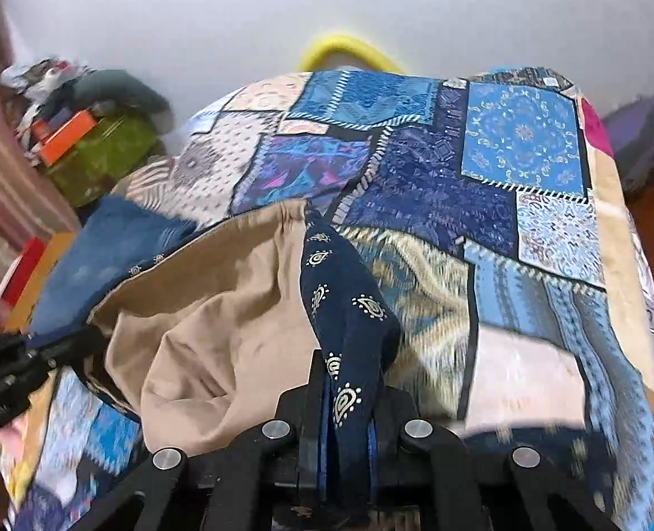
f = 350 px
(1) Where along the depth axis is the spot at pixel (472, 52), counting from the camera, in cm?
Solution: Depth: 101.6 cm.
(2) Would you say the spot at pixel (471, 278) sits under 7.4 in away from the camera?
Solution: nope
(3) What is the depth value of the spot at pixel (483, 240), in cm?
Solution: The spot at pixel (483, 240) sits about 35.6 cm away.
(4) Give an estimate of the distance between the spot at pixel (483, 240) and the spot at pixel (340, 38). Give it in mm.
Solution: Looks like 1102 mm.
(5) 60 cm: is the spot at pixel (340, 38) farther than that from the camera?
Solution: yep
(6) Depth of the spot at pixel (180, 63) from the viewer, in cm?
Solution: The camera is 125.2 cm from the spot at pixel (180, 63).
